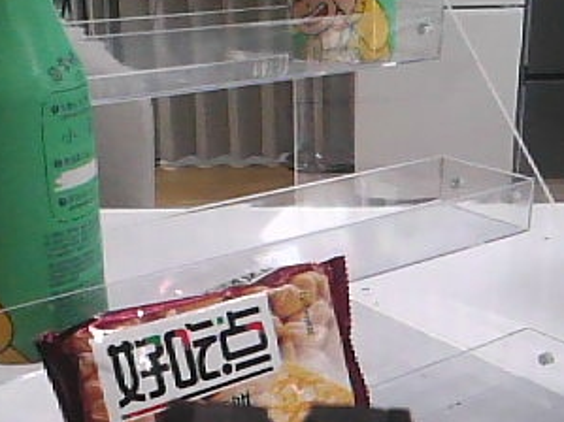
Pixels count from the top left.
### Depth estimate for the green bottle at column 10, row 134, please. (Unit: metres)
The green bottle at column 10, row 134 is at a depth of 0.354 metres.

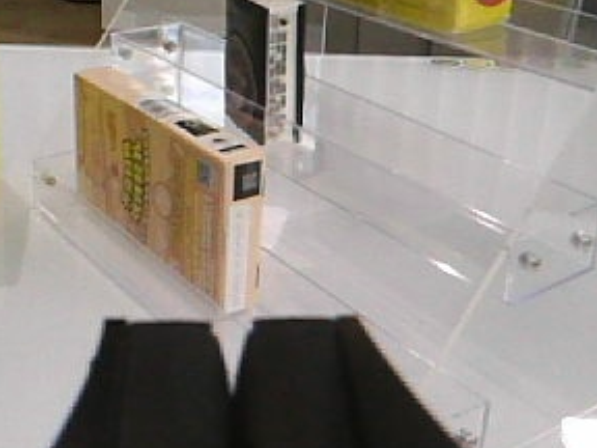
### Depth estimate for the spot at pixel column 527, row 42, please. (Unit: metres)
The spot at pixel column 527, row 42 is at a depth of 0.466 metres.

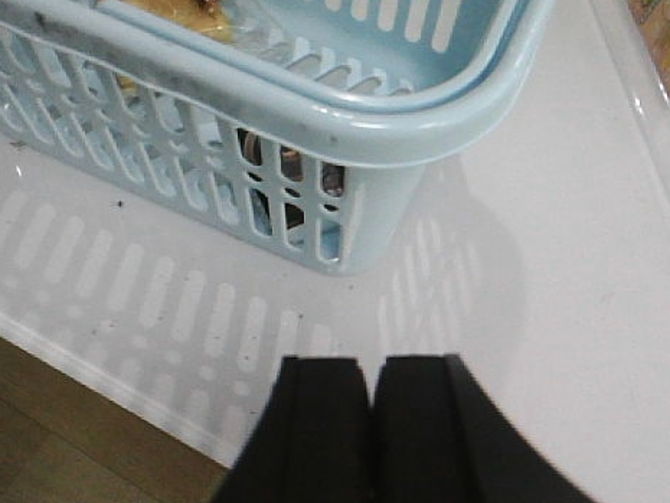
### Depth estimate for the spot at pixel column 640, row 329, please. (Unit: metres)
The spot at pixel column 640, row 329 is at a depth of 0.401 metres.

